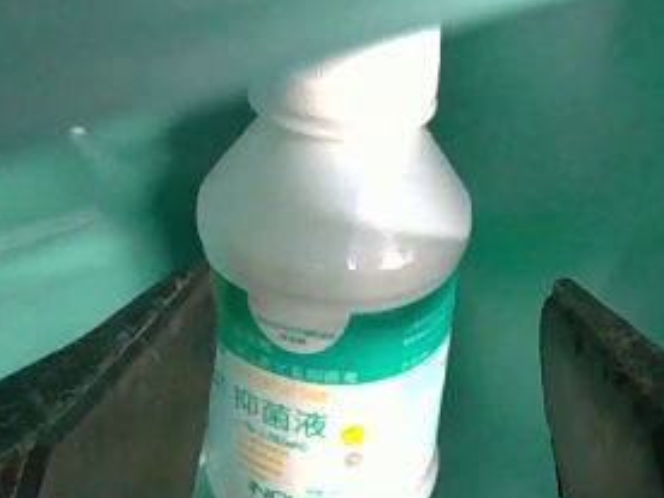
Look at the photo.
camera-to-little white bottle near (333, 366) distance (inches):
6.0
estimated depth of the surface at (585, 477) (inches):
4.6
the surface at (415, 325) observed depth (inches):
6.0
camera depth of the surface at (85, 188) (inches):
6.2
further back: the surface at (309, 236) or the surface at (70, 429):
surface at (309, 236)
